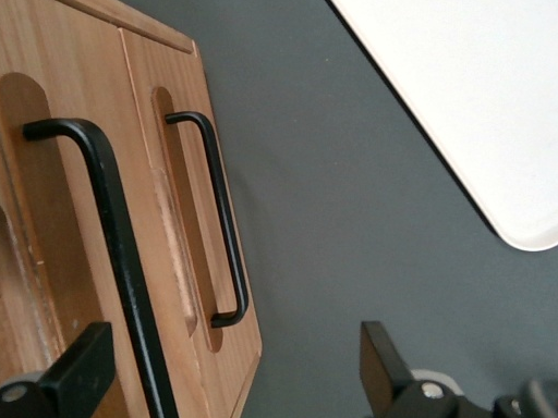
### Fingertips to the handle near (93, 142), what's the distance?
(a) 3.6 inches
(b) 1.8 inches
(a) 3.6 inches

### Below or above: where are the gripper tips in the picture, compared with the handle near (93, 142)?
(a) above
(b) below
(b) below

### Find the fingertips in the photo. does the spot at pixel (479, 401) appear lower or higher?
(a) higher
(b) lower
(b) lower

